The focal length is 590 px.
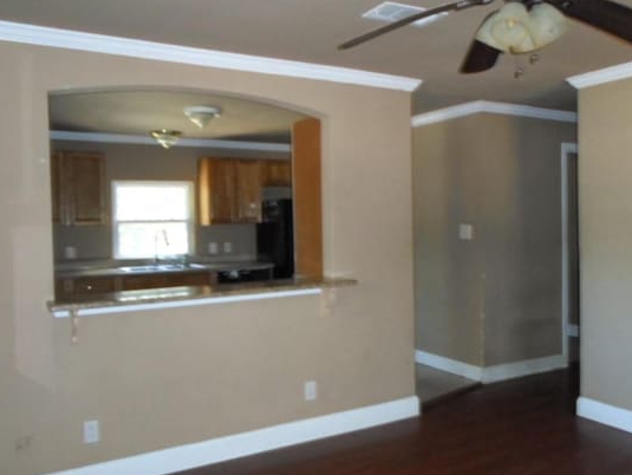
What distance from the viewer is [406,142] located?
4.10 m

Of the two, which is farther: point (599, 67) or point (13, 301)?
point (599, 67)

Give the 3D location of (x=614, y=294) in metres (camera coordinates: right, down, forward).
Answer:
(1.97, 0.38, 3.84)

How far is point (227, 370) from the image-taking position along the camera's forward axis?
3463 mm

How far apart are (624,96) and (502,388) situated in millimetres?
2412

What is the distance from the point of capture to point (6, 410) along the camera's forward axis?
2897 mm

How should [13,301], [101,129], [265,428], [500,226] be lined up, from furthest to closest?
[101,129] → [500,226] → [265,428] → [13,301]

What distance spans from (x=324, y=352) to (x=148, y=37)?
2106mm

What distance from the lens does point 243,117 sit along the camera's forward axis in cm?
527

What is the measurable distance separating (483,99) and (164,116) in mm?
2692

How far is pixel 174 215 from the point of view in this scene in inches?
264

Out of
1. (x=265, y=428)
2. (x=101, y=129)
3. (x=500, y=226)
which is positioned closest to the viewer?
(x=265, y=428)

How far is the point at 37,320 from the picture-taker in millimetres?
2975

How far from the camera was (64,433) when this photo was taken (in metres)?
3.03

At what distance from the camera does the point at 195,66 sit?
3.33 m

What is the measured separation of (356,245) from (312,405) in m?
1.07

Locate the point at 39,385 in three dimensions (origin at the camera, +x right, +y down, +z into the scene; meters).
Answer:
(-1.37, 0.73, 2.97)

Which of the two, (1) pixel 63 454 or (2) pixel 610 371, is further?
(2) pixel 610 371

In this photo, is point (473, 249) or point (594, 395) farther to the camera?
point (473, 249)

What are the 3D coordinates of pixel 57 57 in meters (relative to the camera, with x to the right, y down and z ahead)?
(-1.28, -0.90, 3.00)

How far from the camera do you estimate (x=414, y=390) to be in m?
4.16

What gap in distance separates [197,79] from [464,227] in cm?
272

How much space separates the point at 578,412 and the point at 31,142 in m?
3.81
